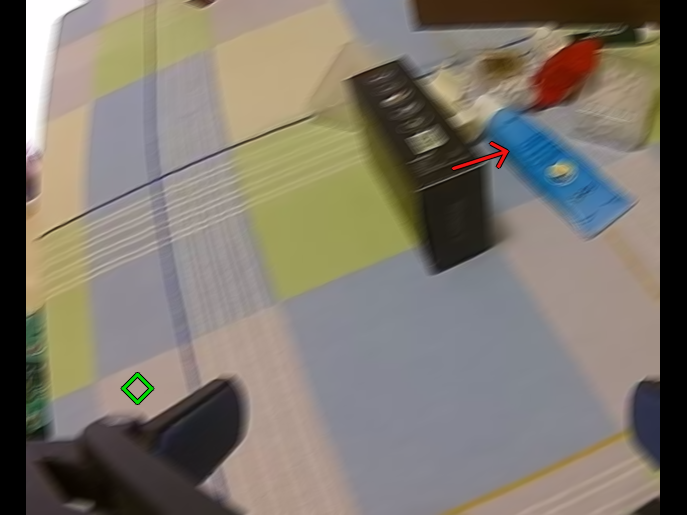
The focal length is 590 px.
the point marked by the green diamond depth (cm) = 37.0
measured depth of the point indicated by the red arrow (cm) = 41.0
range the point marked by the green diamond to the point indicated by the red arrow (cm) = 30.5
